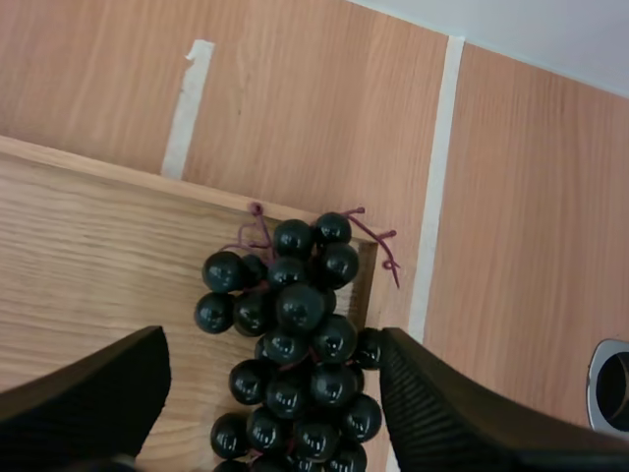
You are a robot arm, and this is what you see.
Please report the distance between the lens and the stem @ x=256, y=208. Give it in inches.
8in
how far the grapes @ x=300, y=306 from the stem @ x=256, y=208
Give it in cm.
7cm
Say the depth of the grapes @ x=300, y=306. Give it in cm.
16cm
